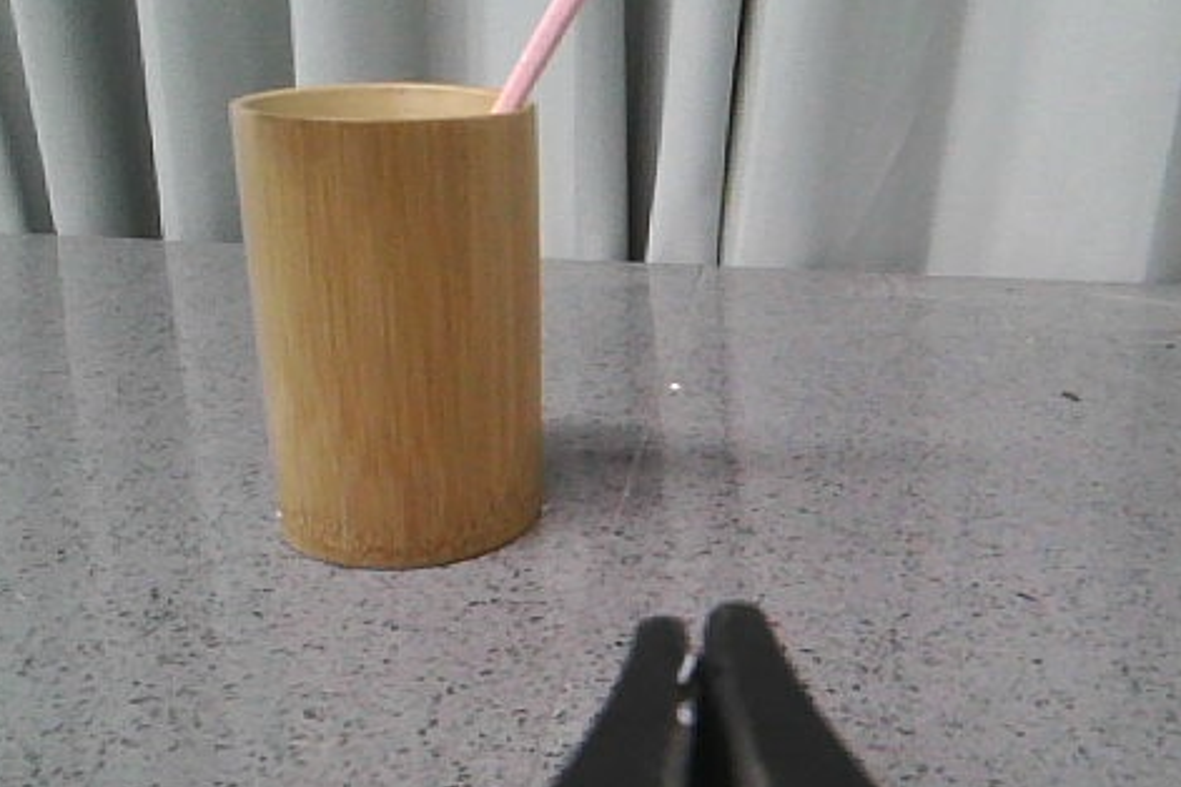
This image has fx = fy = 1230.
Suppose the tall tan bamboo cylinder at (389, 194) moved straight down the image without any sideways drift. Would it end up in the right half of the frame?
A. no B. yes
A
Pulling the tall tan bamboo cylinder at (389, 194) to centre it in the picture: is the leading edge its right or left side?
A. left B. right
B
